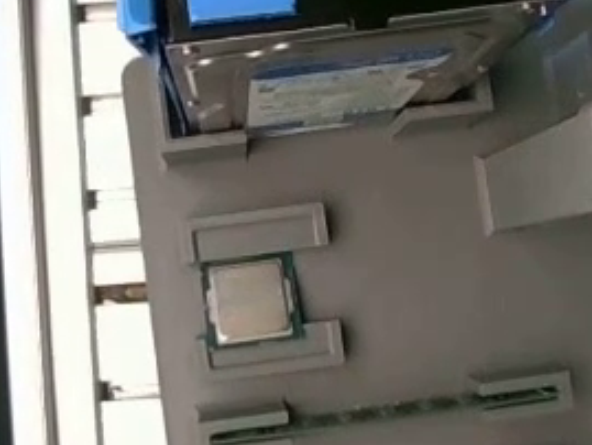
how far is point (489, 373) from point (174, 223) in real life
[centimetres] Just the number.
14.1
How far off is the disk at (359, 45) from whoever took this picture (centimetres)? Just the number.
22.6
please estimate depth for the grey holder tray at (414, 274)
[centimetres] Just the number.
35.8
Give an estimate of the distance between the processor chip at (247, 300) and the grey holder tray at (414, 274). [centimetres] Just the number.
7.0
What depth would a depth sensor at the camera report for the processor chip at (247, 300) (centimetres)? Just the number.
34.5
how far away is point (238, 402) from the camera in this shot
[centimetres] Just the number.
35.0
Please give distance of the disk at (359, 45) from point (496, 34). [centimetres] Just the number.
4.0
